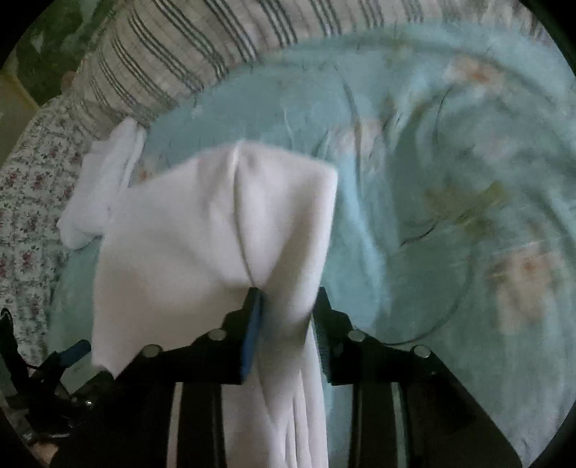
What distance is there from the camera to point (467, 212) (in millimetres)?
113

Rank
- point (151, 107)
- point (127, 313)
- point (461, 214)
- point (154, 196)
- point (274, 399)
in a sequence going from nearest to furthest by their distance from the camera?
point (274, 399) < point (461, 214) < point (127, 313) < point (154, 196) < point (151, 107)

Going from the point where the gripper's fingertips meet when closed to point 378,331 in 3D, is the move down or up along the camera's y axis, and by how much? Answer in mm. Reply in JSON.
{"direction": "down", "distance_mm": 20}

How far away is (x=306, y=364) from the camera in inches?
4.17

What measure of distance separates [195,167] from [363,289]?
0.526 feet

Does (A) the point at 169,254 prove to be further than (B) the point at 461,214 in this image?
Yes

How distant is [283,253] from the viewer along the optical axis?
0.126 meters

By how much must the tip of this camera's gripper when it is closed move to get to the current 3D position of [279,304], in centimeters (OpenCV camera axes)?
(-0.5, -0.2, -1.6)

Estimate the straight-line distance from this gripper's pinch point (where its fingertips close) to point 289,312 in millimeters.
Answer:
20

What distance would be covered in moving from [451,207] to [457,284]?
56 millimetres

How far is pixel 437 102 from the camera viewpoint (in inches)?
6.44

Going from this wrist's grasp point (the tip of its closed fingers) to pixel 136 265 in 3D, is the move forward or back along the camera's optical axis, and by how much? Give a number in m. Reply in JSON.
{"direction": "forward", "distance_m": 0.034}

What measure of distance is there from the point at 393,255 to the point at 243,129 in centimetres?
24.7

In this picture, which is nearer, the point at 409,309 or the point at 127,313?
the point at 409,309

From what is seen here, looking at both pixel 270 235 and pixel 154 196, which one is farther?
pixel 154 196

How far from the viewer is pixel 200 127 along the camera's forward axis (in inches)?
13.14

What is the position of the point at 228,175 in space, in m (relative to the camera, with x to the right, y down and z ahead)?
(-0.040, -0.044, 0.149)

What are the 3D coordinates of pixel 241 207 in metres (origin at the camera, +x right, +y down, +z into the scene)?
(-0.029, -0.020, 0.140)

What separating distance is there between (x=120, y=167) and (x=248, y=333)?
551mm

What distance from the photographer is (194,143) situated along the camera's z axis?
0.324m

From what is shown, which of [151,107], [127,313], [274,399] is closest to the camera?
[274,399]

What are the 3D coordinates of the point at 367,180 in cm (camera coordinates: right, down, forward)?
(7.0, -4.9, 17.9)

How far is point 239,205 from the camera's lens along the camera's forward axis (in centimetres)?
14.1

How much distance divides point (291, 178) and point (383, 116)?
15.2 centimetres

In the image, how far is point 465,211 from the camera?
11.4 centimetres

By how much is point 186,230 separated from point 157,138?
39.4 centimetres

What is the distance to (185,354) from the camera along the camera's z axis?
6.5 centimetres
